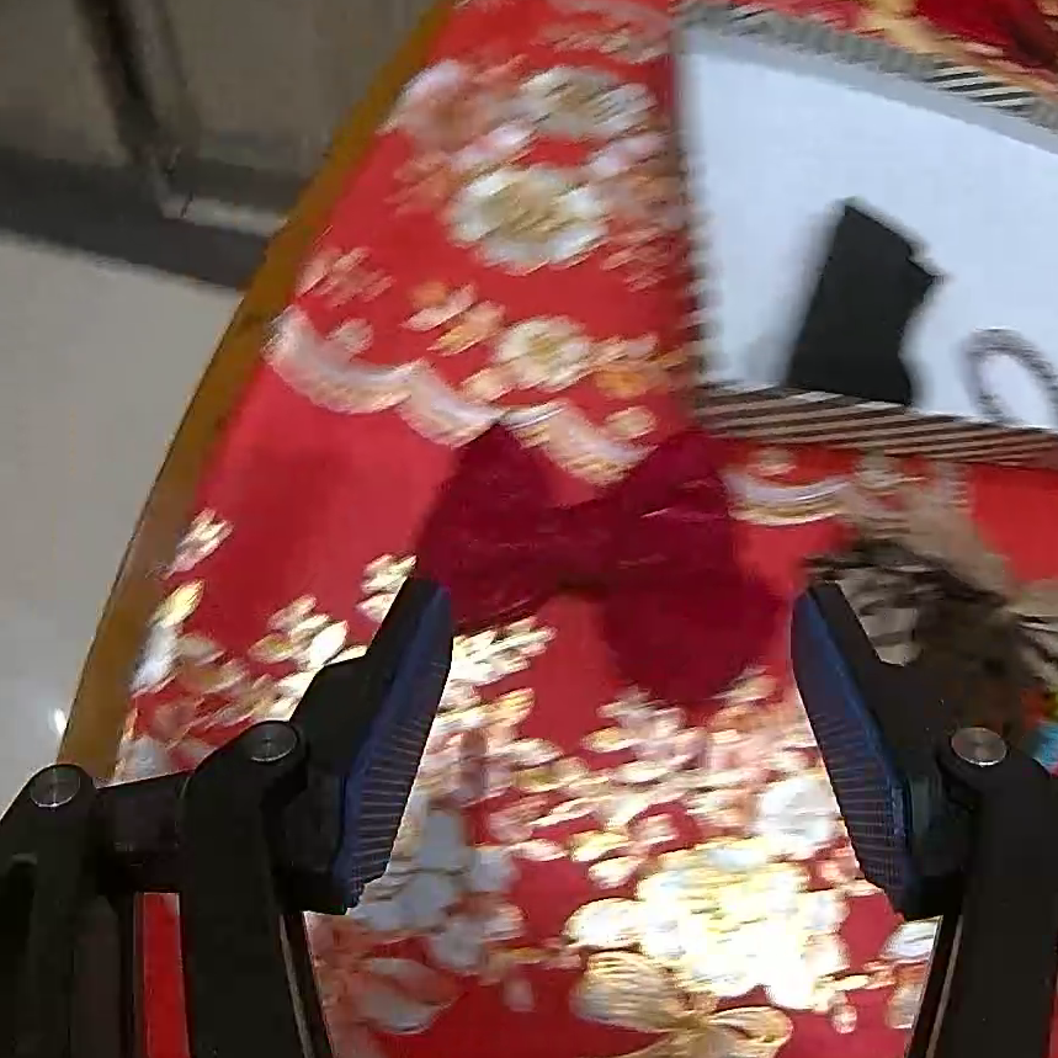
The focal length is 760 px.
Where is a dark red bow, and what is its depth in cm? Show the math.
Pixel: (652, 546)
Opposite edges: (445, 485), (774, 596)
Apparent size = √((774 − 445)² + (596 − 485)²) = 347 px
Physical size ≈ 10.3 cm
Distance = focal length × physical size ÷ apparent size = 760 × 10.3 ÷ 347 = 22.6 cm
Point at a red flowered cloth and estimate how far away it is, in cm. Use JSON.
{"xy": [625, 973], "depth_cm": 17.9}
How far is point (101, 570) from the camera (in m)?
0.924
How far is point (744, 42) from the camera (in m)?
0.355
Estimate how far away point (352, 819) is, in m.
0.071
